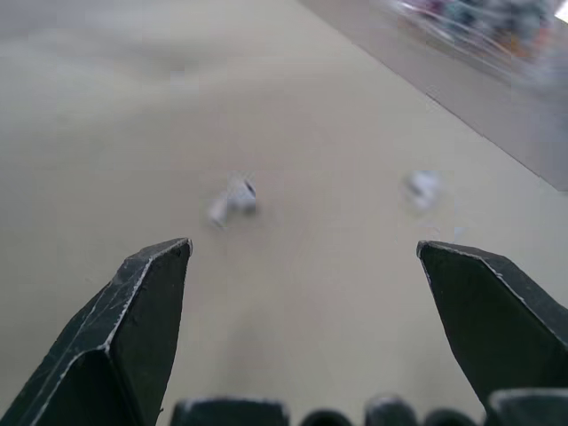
Which of the point at [217, 190] or the point at [45, 368] is the shorter distance from the camera? Reply in plain English.

The point at [45, 368], I think.

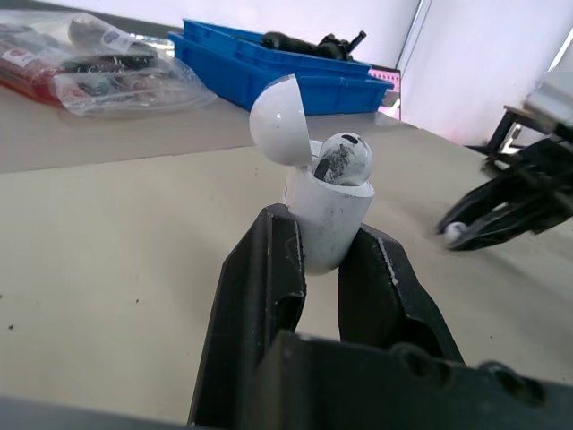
Which of the point at [505, 236] or the point at [282, 94] is the shorter distance from the camera? Reply in plain English.

The point at [282, 94], I think.

